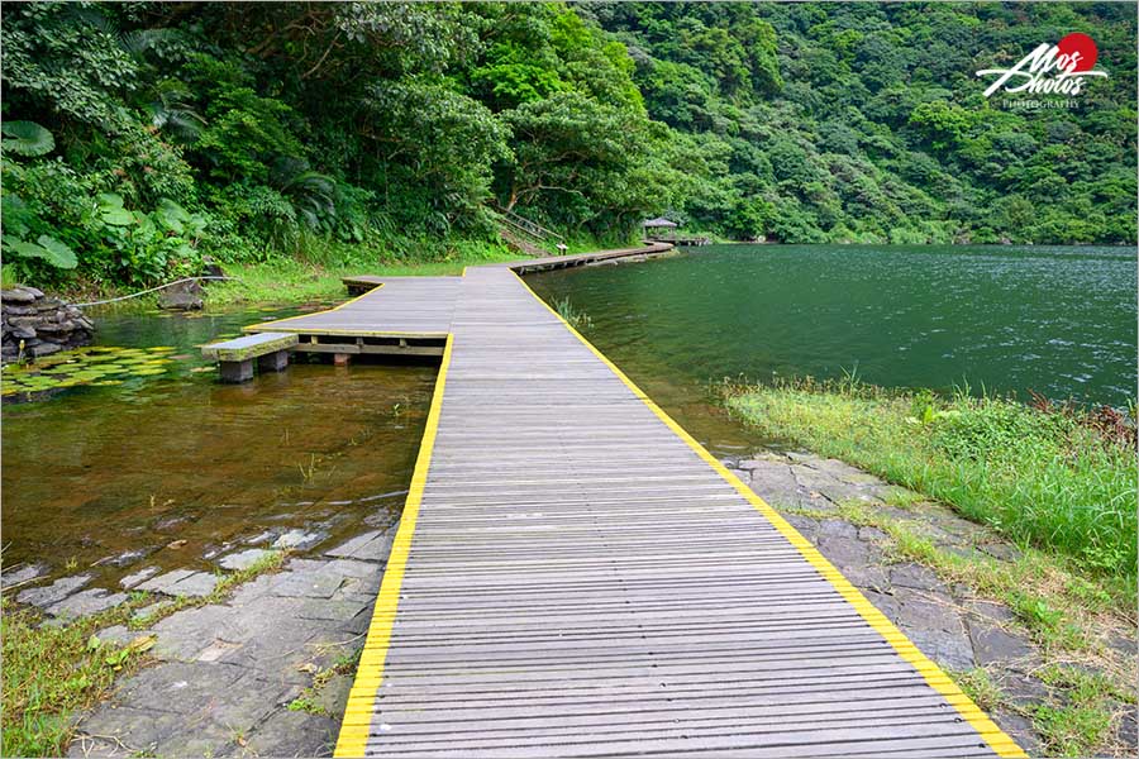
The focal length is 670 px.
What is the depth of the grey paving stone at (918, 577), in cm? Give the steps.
Opposite edges: (889, 577), (946, 585)
Real size ~ 28.7 cm
Apparent size = sqrt((946 - 889)**2 + (585 - 577)**2) = 58 px
Distance from the camera = focal length * real size / apparent size = 670 * 28.7 / 58 = 331.5 cm
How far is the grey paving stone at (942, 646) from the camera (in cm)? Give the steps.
Opposite edges: (905, 634), (971, 646)
Real size ~ 27.8 cm
Apparent size = sqrt((971 - 905)**2 + (646 - 634)**2) = 67 px
Distance from the camera = focal length * real size / apparent size = 670 * 27.8 / 67 = 278.0 cm
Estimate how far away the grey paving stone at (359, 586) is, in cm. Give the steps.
Opposite edges: (337, 593), (379, 585)
Real size ~ 21.5 cm
Apparent size = sqrt((379 - 337)**2 + (593 - 585)**2) = 43 px
Distance from the camera = focal length * real size / apparent size = 670 * 21.5 / 43 = 335.0 cm
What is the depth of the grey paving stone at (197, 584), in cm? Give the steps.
Opposite edges: (176, 584), (216, 584)
Real size ~ 19.7 cm
Apparent size = 216 - 176 = 40 px
Distance from the camera = focal length * real size / apparent size = 670 * 19.7 / 40 = 330.0 cm
